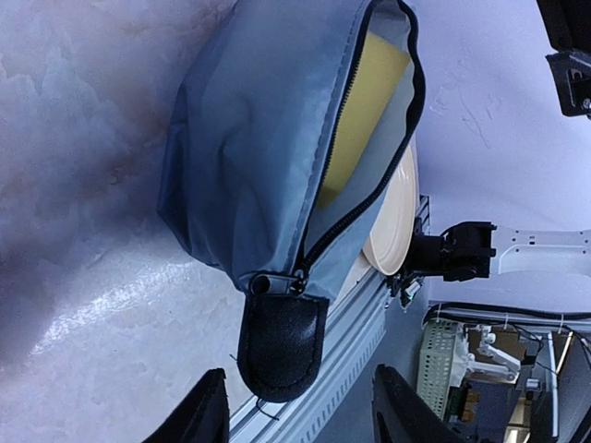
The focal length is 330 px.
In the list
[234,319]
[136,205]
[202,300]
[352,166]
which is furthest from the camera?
[234,319]

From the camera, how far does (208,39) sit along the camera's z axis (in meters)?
0.17

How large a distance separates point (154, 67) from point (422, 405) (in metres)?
0.18

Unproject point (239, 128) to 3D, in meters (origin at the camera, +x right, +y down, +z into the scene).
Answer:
(-0.021, -0.034, 0.114)

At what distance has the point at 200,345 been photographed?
182 mm

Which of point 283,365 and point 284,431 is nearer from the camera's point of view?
point 283,365

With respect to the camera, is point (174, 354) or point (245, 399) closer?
point (174, 354)

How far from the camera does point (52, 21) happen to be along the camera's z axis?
0.314ft

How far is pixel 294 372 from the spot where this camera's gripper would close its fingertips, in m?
0.005

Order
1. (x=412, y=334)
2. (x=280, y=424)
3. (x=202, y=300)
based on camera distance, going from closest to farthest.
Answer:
(x=202, y=300), (x=280, y=424), (x=412, y=334)

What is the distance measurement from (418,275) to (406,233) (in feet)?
0.29

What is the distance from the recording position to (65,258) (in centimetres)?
11.6

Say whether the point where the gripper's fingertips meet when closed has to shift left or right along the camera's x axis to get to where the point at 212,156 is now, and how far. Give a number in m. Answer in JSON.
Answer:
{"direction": "left", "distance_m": 0.034}

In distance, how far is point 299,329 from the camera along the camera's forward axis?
3.99 inches

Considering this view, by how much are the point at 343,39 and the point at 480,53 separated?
2.056 ft

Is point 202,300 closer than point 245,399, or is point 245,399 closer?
point 202,300

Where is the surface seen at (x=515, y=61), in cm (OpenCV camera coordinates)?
(43.5, -32.0, 49.1)

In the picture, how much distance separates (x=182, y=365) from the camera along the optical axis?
170mm

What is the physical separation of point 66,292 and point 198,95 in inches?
4.14

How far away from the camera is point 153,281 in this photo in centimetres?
15.6

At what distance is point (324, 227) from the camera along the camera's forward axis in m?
0.11

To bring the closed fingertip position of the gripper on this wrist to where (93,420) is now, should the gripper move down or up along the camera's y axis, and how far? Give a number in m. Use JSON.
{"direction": "down", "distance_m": 0.048}

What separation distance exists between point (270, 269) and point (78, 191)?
0.09 meters

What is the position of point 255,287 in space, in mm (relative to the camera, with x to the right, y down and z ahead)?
(-13, 20, 100)

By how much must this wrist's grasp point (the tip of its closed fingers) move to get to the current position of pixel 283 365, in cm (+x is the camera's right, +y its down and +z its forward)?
(-0.5, -0.5, 0.4)

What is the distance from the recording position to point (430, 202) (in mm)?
698

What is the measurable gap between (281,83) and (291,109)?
0.039 feet
